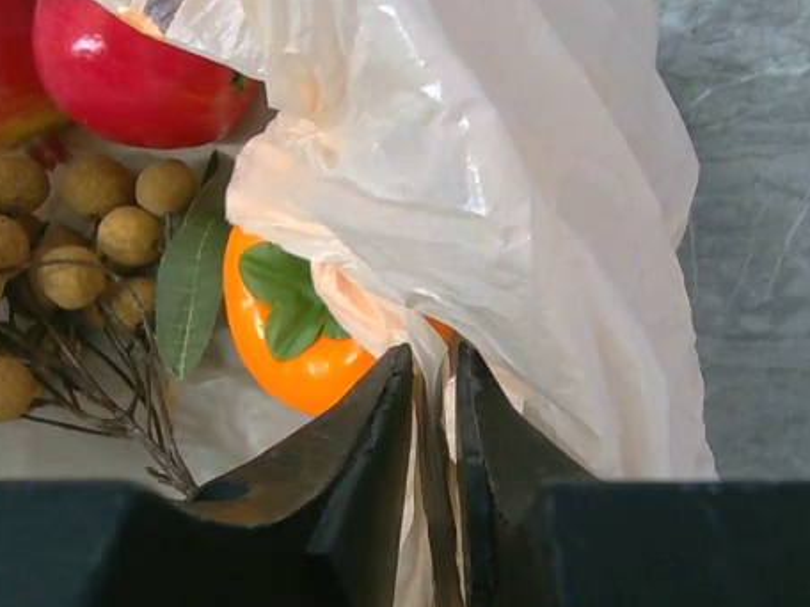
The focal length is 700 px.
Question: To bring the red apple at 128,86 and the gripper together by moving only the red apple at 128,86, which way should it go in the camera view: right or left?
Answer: Right

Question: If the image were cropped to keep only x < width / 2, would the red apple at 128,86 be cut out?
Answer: No

